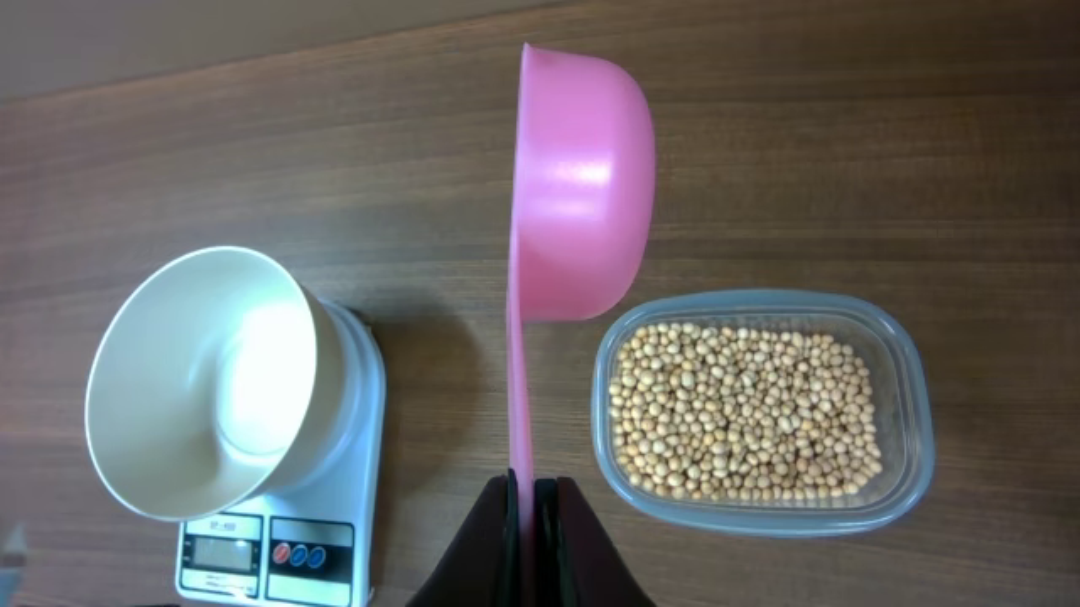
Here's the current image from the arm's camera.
### Set the gripper width for the bowl at pixel (x=773, y=311): how wide is it?
6.2in

### In this picture, how far from the camera is the bowl at pixel (x=773, y=311)?
11.4in

### Of the pink scoop and the white scale, which lies nearer to the camera?
the pink scoop

